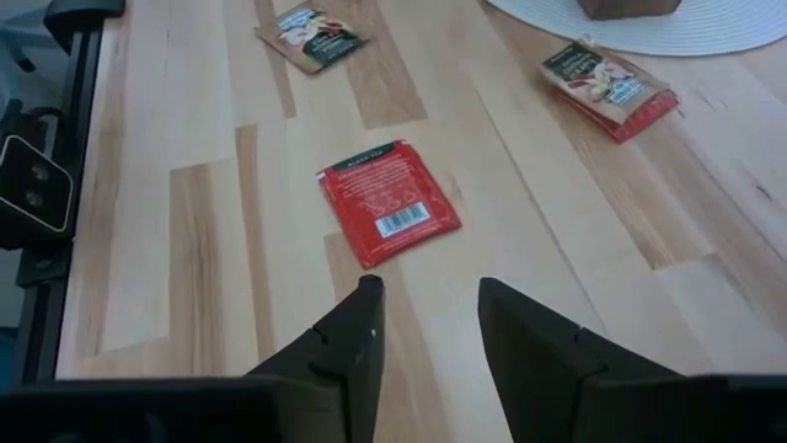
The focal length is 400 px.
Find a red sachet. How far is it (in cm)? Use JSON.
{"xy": [387, 203], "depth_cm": 24.1}
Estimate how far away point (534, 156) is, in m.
0.27
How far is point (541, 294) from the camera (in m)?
0.22
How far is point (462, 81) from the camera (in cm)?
30.3
